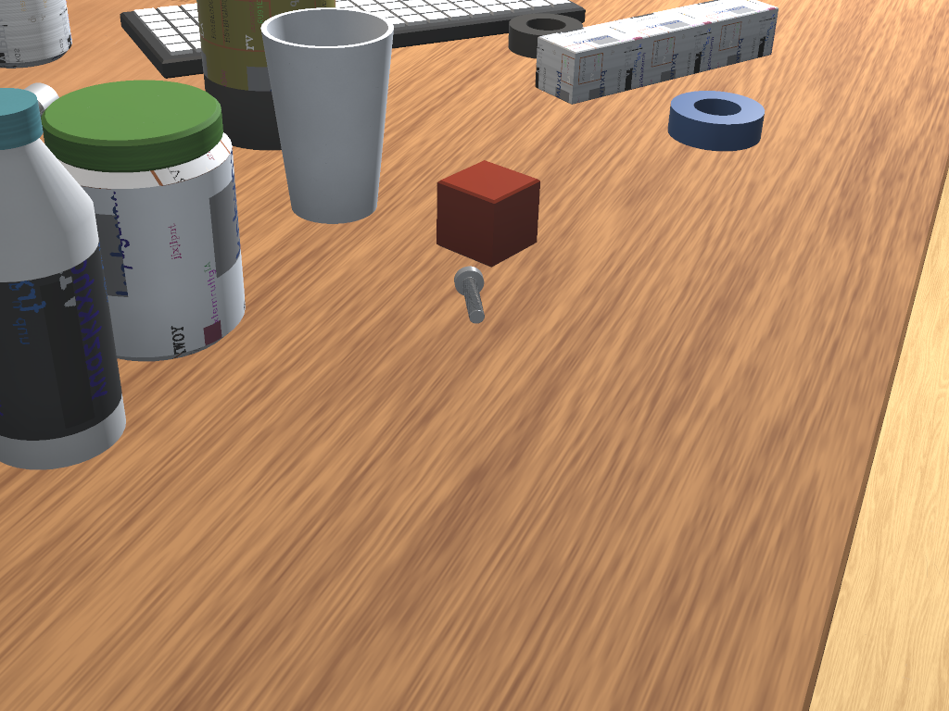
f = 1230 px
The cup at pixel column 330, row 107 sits 66.5 cm from the camera.
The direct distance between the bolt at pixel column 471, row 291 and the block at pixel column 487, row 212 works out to 5.3 cm.
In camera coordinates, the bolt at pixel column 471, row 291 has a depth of 62.5 cm.
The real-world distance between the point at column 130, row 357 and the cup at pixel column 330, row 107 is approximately 18.2 cm.
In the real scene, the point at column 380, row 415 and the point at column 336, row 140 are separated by 19.7 cm, point to point.
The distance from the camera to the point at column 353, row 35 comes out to 70.7 cm.
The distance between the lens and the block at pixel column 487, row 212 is 65.4 cm.
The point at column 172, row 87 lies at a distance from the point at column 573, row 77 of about 37.0 cm.
